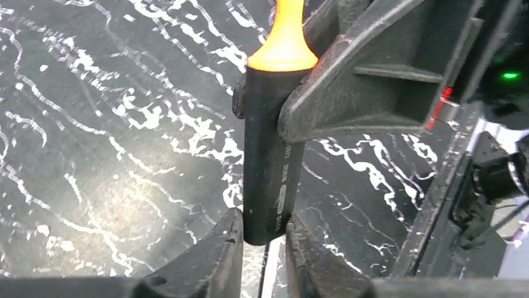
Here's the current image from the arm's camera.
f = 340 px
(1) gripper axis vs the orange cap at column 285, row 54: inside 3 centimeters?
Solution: No.
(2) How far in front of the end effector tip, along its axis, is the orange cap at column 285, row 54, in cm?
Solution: 1.4 centimeters.
